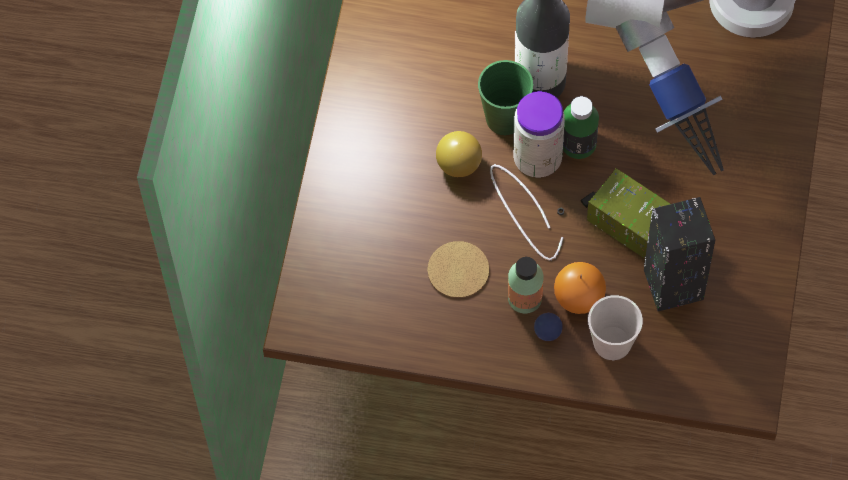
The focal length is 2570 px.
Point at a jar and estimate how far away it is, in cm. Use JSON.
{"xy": [538, 134], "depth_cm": 360.7}
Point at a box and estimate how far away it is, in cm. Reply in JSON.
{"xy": [624, 210], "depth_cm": 363.5}
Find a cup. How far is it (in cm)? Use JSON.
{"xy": [503, 93], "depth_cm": 375.7}
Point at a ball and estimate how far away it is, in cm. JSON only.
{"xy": [548, 326], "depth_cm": 358.5}
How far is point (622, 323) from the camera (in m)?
3.605
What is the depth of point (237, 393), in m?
4.080
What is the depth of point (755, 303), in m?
3.636
